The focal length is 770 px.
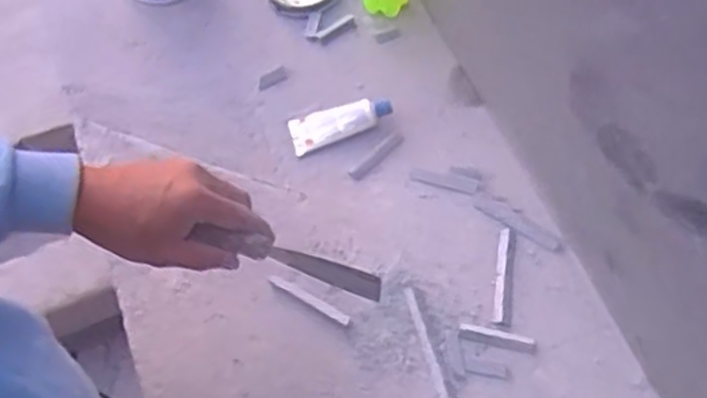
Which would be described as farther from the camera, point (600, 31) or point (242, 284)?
point (242, 284)

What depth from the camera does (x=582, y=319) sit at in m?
0.71

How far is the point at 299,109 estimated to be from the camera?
857 millimetres

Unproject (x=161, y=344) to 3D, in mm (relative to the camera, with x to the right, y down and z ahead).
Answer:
(-183, 139, 740)

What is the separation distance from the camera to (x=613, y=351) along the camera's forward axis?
0.69 metres

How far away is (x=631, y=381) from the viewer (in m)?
0.68

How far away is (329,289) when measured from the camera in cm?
74.1

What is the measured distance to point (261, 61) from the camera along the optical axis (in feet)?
2.94

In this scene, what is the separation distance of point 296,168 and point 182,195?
0.933ft

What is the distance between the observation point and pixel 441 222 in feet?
2.54

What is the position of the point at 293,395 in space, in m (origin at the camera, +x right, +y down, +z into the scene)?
(-0.054, 0.179, 0.706)

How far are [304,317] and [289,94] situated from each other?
10.56 inches

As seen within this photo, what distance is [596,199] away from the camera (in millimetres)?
660

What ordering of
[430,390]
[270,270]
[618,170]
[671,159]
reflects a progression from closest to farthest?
[671,159] < [618,170] < [430,390] < [270,270]

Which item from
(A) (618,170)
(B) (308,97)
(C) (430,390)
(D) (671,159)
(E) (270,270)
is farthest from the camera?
(B) (308,97)

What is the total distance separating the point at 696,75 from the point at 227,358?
0.47 m

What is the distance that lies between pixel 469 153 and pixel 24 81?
140.3cm

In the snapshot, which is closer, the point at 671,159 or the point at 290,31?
the point at 671,159

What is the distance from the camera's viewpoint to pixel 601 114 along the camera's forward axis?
0.59 metres

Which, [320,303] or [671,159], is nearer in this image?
[671,159]

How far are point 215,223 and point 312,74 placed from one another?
13.87 inches

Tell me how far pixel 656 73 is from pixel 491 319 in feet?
0.96

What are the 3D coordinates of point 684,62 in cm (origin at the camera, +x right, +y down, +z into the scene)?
(20.6, -8.5, 47.8)
